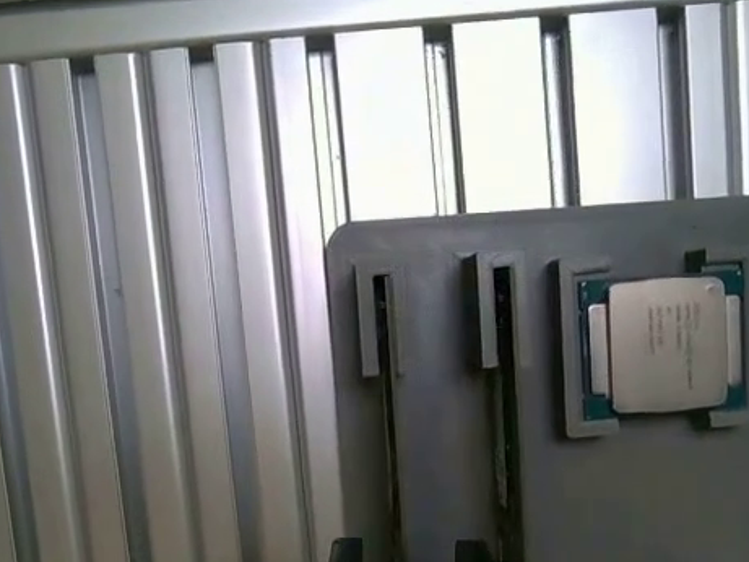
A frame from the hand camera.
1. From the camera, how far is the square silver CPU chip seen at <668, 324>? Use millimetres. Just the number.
201
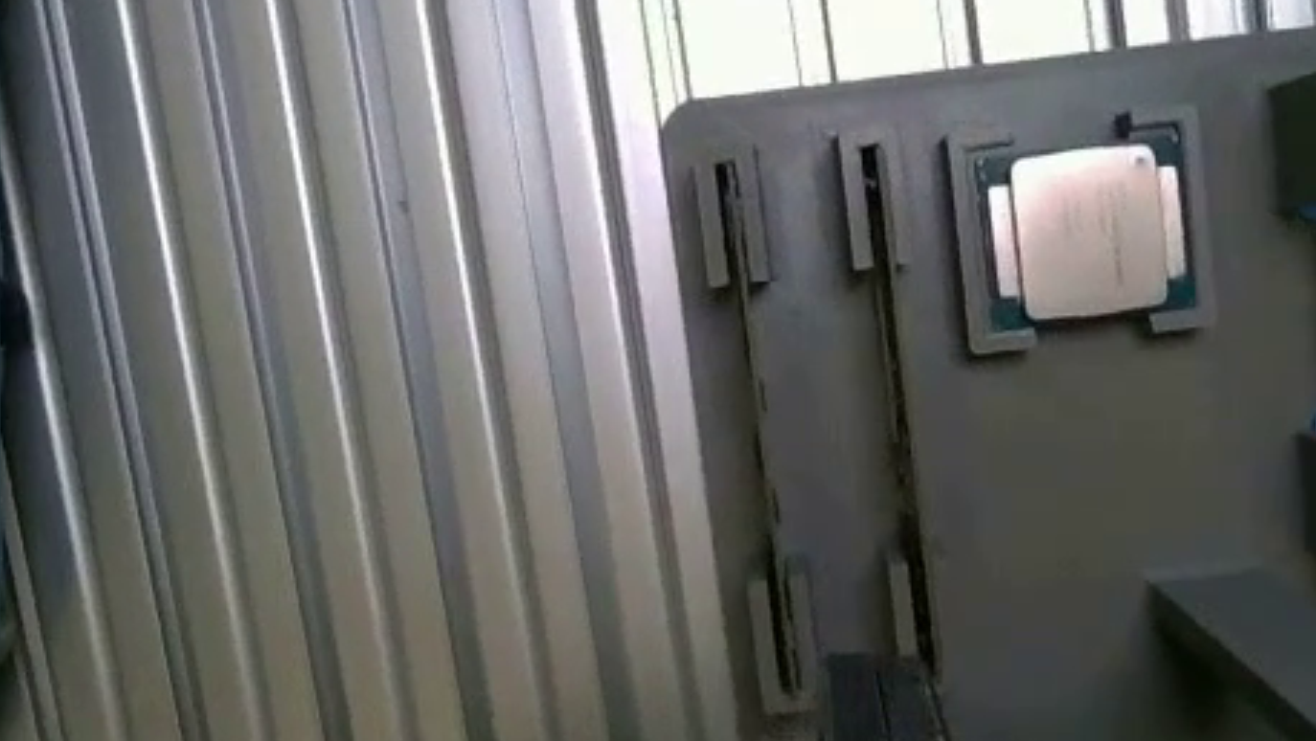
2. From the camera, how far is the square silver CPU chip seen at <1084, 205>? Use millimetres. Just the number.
288
